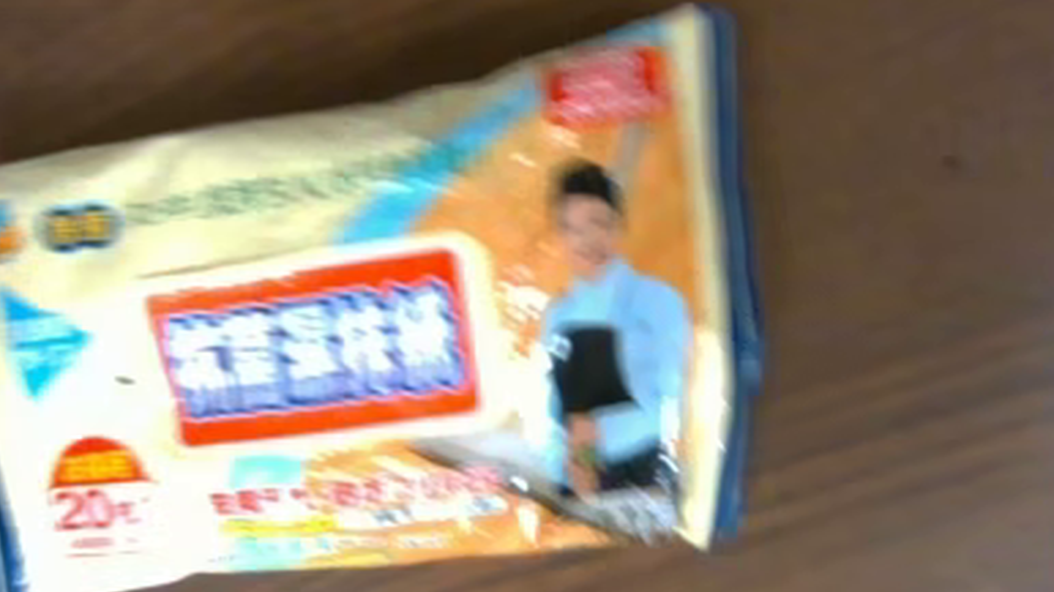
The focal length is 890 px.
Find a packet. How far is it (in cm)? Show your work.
Location: (350, 336)
Edge pixels: (314, 115), (396, 564)
Size in the image = √((396 - 314)² + (564 - 115)²) = 456 px
True size ≈ 12.0 cm
Depth = focal length · true size / size in the image = 890 · 12.0 / 456 = 23.4 cm
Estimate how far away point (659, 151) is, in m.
0.21
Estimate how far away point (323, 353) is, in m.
0.23
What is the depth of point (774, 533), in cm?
25.3
